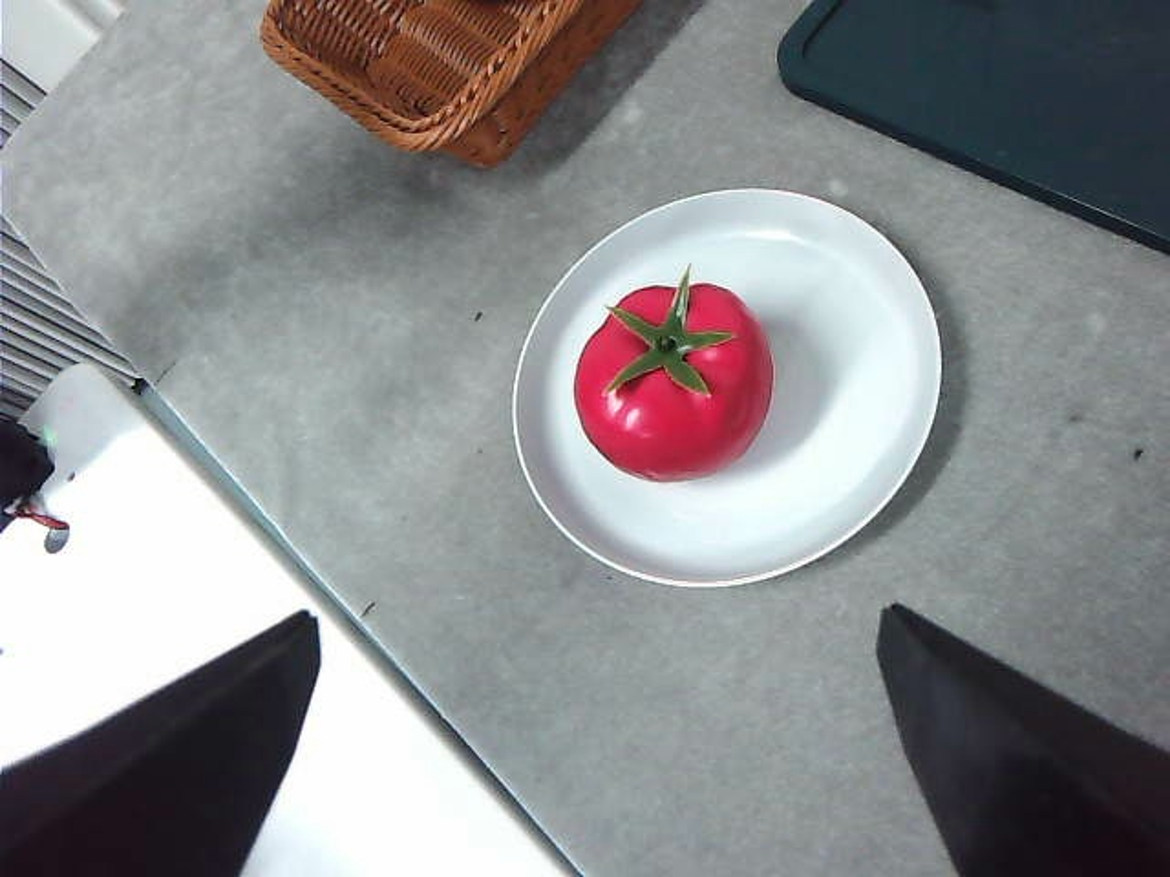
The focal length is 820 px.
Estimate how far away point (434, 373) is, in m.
0.432
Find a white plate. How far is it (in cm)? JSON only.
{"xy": [838, 300], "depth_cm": 36.1}
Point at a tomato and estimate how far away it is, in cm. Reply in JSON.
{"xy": [671, 388], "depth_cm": 30.7}
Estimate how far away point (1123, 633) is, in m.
0.284
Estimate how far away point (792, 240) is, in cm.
37.7
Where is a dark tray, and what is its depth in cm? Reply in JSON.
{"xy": [1042, 95], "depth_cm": 35.9}
